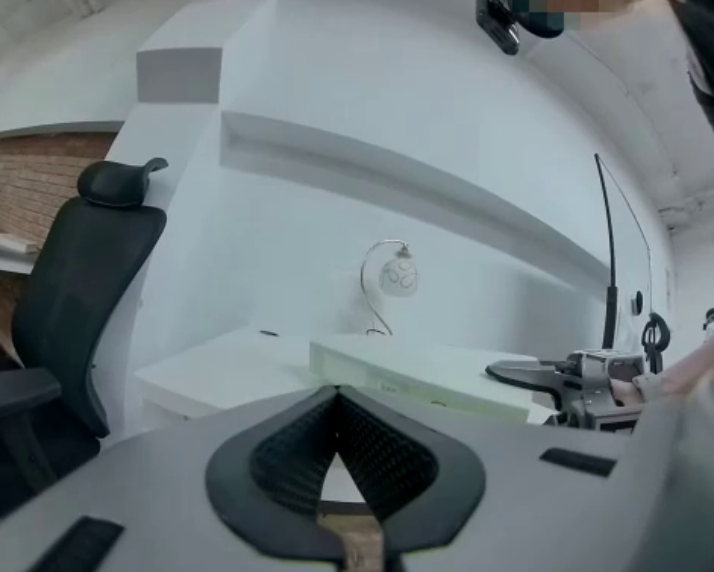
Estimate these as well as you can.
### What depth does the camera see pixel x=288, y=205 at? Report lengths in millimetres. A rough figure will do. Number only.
811

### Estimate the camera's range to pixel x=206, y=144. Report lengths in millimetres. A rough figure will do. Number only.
613

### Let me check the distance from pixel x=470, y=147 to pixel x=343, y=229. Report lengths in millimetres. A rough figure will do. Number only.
640

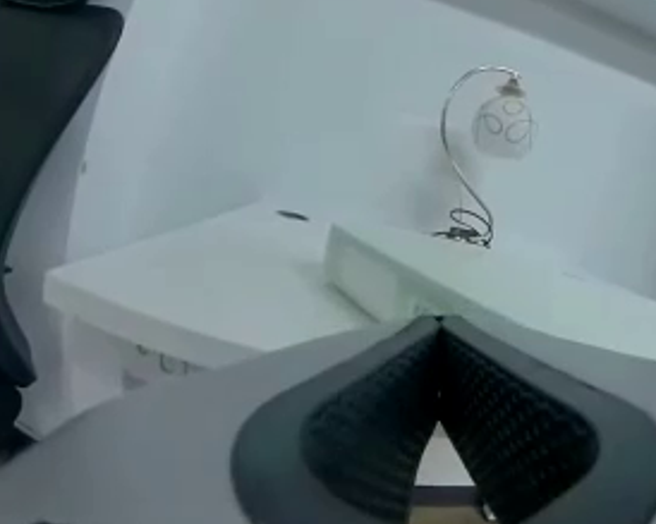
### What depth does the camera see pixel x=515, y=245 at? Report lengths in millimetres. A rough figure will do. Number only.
805

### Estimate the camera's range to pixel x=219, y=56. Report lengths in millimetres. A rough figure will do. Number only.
749

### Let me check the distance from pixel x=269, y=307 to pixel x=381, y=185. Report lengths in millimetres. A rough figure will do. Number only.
549

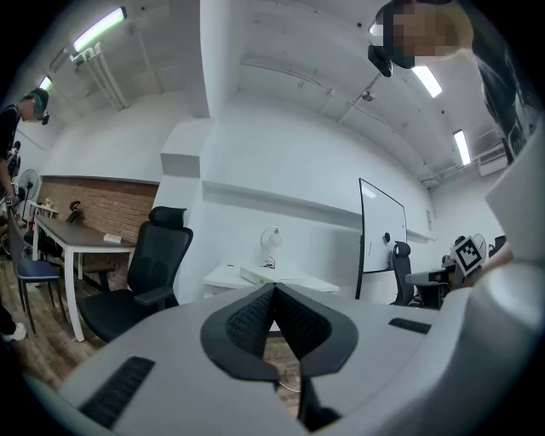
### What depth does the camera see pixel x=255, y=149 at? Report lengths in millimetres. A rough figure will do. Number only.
1253

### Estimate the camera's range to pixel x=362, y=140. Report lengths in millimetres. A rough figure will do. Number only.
1810

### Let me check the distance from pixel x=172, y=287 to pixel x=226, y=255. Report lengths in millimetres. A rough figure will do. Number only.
552

